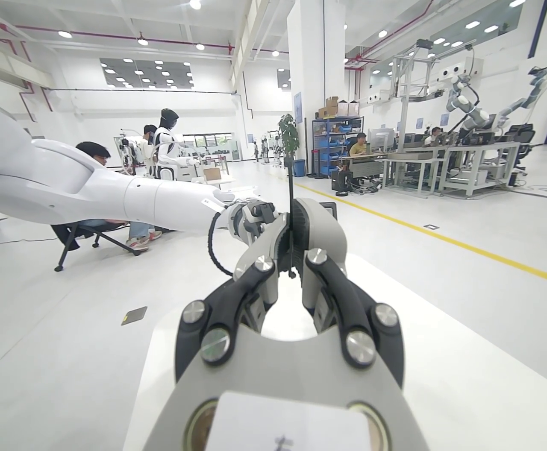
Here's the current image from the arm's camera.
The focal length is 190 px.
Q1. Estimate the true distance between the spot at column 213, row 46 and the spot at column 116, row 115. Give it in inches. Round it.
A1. 144 inches

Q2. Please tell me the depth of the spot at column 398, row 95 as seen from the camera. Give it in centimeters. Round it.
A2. 373 centimeters

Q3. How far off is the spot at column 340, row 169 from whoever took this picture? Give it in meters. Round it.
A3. 3.99 meters

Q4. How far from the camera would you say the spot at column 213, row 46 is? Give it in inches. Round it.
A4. 238 inches

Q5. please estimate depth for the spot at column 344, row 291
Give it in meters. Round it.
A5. 0.08 meters

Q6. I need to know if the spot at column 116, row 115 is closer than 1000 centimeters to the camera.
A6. yes

